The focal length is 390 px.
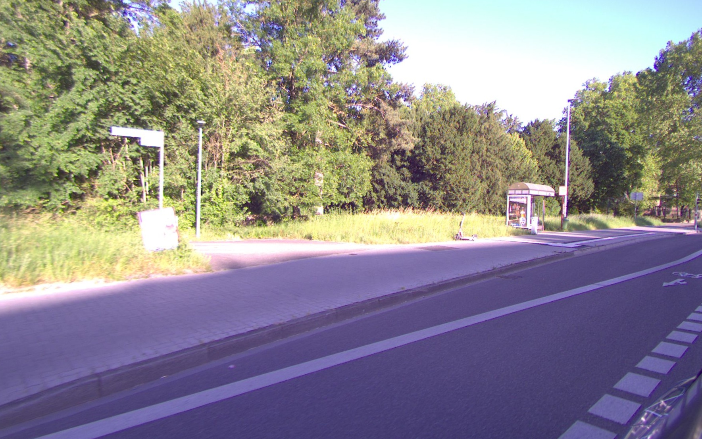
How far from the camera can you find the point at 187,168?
1836cm

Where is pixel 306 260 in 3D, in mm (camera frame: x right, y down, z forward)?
(-1088, 977, 9732)

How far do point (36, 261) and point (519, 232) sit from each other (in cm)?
2064

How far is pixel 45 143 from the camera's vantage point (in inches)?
551

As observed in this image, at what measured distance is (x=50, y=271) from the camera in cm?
643

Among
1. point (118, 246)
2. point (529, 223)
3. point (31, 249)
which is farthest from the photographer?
point (529, 223)

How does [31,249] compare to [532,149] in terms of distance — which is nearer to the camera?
[31,249]

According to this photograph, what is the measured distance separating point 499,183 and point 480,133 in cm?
735

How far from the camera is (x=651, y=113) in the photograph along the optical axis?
198 feet

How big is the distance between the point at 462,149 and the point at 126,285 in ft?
159

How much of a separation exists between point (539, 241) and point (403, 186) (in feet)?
127

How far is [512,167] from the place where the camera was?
5579 cm

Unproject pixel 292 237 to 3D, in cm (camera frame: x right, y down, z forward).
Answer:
(-241, 74, 1625)

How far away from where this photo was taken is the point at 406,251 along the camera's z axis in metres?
12.2

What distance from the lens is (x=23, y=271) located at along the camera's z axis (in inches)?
243

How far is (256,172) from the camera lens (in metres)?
18.4

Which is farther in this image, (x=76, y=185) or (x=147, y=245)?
(x=76, y=185)

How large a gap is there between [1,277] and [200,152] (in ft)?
33.6

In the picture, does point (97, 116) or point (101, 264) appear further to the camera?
point (97, 116)

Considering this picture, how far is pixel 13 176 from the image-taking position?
1644cm

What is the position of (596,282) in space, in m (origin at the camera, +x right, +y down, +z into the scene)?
(5.27, 1.29, 8.60)

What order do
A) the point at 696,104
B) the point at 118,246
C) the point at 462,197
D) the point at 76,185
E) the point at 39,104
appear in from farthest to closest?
the point at 696,104 → the point at 462,197 → the point at 39,104 → the point at 76,185 → the point at 118,246

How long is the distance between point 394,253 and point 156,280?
6655 millimetres
